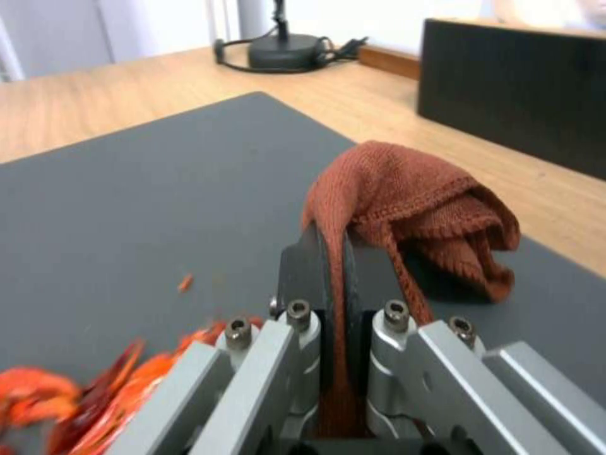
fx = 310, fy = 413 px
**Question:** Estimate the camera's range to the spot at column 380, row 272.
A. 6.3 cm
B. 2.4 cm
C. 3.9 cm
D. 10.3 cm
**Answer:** D

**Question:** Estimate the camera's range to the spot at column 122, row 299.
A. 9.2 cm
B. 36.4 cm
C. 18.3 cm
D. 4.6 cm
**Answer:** C

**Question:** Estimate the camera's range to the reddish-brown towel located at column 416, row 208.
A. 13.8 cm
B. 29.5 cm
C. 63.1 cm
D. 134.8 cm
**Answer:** A

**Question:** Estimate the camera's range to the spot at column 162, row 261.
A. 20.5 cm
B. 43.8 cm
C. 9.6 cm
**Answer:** A

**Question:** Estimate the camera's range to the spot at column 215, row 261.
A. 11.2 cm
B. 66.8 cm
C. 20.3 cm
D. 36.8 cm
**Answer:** C

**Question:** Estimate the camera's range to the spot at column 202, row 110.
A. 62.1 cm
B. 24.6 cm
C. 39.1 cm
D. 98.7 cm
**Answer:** C

